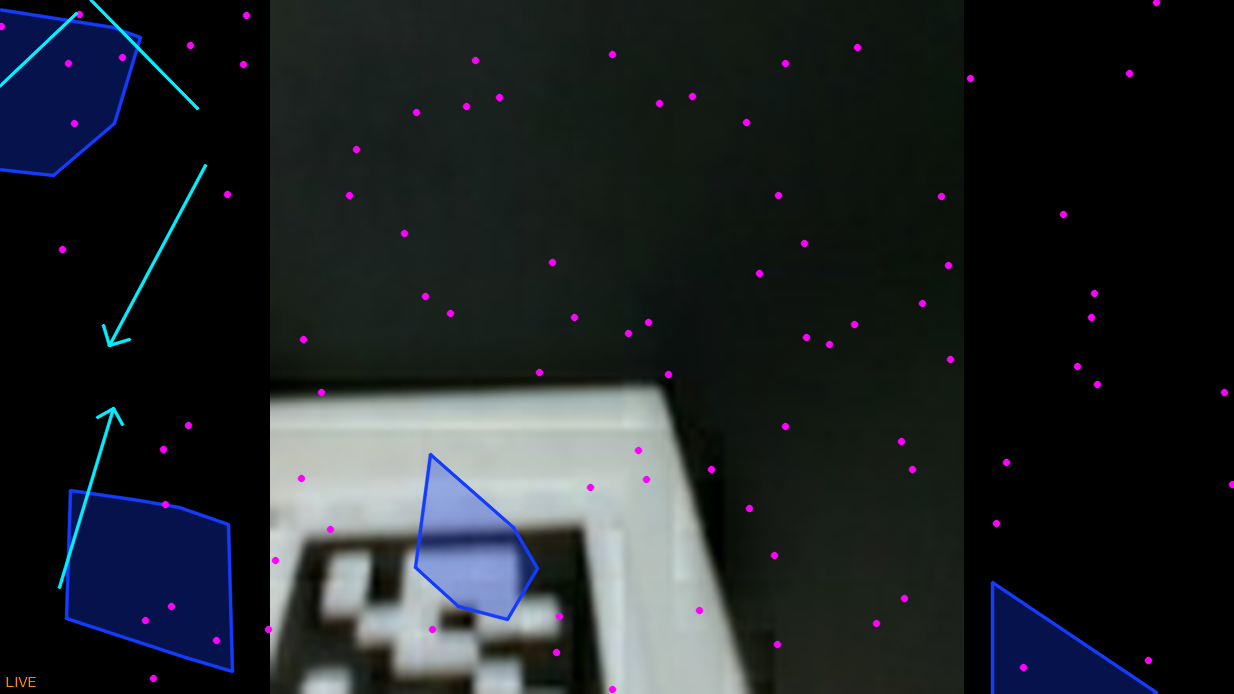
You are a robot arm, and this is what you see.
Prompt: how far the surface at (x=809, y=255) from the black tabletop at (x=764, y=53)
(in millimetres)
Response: 11 mm or so.

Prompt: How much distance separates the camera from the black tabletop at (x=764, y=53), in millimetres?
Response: It's roughly 87 mm from the lens.

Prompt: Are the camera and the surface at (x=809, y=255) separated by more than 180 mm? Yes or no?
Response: no

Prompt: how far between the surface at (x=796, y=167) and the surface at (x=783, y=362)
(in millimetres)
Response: It comes to 10 mm.

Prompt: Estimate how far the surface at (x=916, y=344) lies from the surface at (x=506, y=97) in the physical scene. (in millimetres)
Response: My estimate is 39 mm.

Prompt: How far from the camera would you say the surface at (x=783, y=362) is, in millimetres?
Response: The depth is 91 mm.

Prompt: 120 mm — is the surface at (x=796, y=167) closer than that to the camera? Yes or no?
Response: yes

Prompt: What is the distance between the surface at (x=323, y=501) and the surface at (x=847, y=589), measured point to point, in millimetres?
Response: About 49 mm, straight-line.

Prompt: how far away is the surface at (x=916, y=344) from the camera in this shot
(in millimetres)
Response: Close to 92 mm.

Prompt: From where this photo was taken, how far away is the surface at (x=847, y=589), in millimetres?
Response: 96 mm, roughly.

